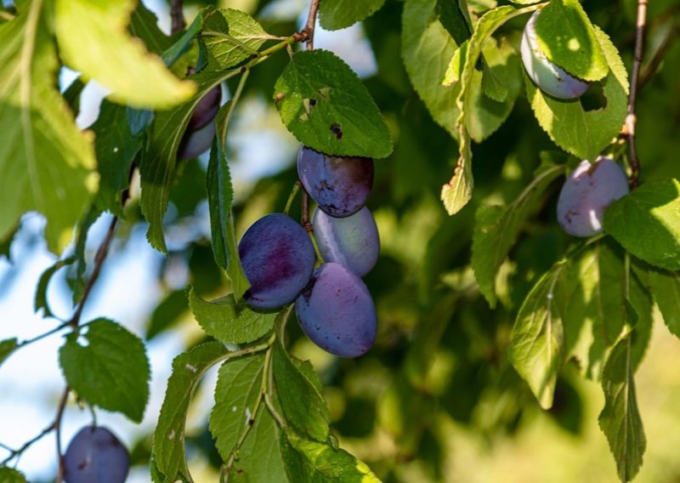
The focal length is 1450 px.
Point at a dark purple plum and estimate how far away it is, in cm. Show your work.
Pixel: (275, 260)
Opposite edges: (271, 308), (280, 213)
Span in the image = √((280 − 271)² + (308 − 213)²) = 95 px
Physical span ≈ 4.1 cm
Distance from the camera = focal length × physical span ÷ span in the image = 1450 × 4.1 ÷ 95 = 62.6 cm
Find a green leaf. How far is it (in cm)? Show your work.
Pixel: (465, 102)
Opposite edges: (450, 214), (490, 10)
Span in the image = √((490 − 450)² + (214 − 10)²) = 208 px
Physical span ≈ 8.7 cm
Distance from the camera = focal length × physical span ÷ span in the image = 1450 × 8.7 ÷ 208 = 60.6 cm
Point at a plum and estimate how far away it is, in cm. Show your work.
Pixel: (337, 311)
Opposite edges: (318, 268), (357, 356)
Span in the image = √((357 − 318)² + (356 − 268)²) = 96 px
Physical span ≈ 4.3 cm
Distance from the camera = focal length × physical span ÷ span in the image = 1450 × 4.3 ÷ 96 = 64.9 cm
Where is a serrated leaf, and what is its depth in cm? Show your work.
Pixel: (224, 210)
Opposite edges: (223, 106), (236, 298)
Span in the image = √((236 − 223)² + (298 − 106)²) = 192 px
Physical span ≈ 7.8 cm
Distance from the camera = focal length × physical span ÷ span in the image = 1450 × 7.8 ÷ 192 = 58.9 cm
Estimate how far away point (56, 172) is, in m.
0.482
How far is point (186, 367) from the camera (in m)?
0.642
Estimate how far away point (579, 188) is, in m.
0.706
